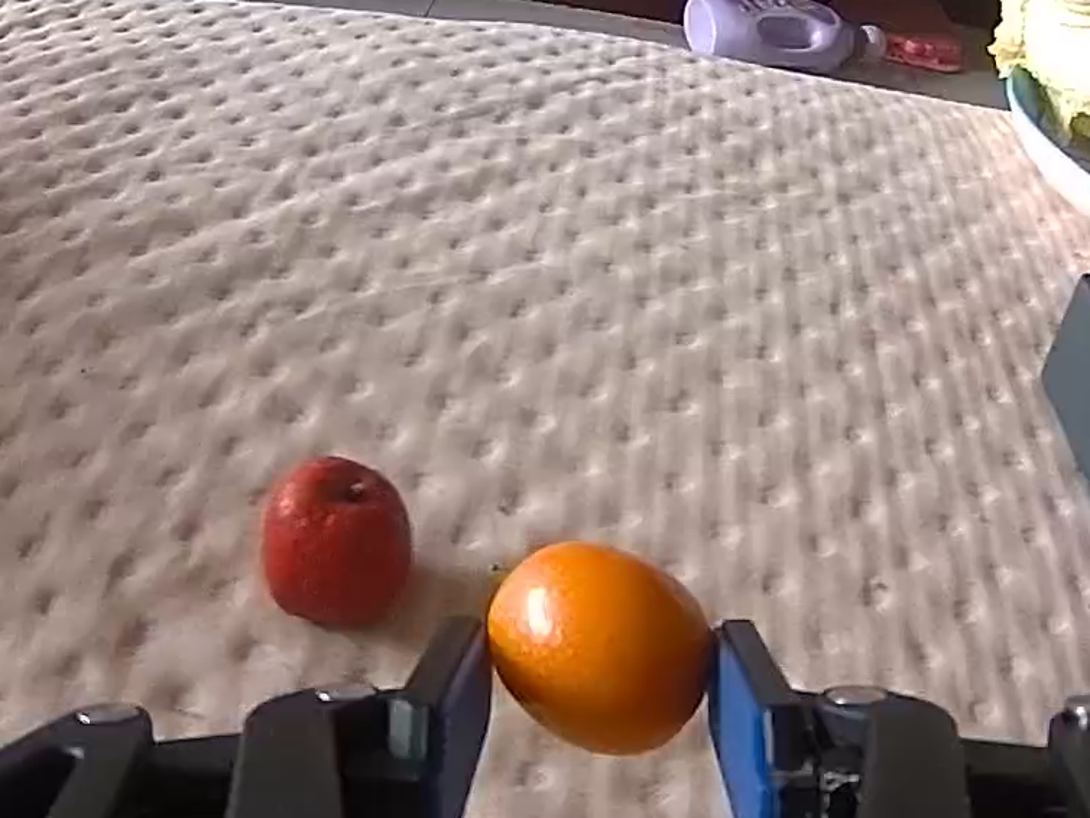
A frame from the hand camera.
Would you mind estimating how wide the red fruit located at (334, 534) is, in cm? 3.2 cm.
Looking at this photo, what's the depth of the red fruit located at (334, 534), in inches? 8.4 in.
